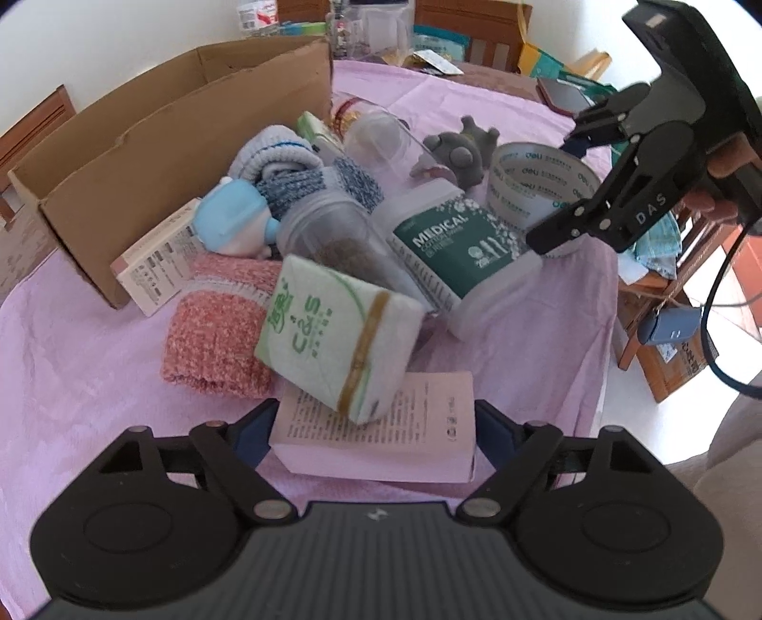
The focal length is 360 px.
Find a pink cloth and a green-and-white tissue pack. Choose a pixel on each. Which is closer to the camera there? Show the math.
Pink cloth: at (80, 365), depth ≈ 18.2 cm
Green-and-white tissue pack: at (337, 334), depth ≈ 11.9 cm
Comparison: 11.9 < 18.2
Answer: green-and-white tissue pack
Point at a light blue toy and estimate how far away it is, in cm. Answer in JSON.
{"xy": [234, 222], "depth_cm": 18.1}
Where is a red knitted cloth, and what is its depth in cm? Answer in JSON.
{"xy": [215, 325], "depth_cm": 16.1}
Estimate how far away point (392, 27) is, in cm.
40.2
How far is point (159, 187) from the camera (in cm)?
19.8
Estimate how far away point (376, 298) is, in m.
0.113
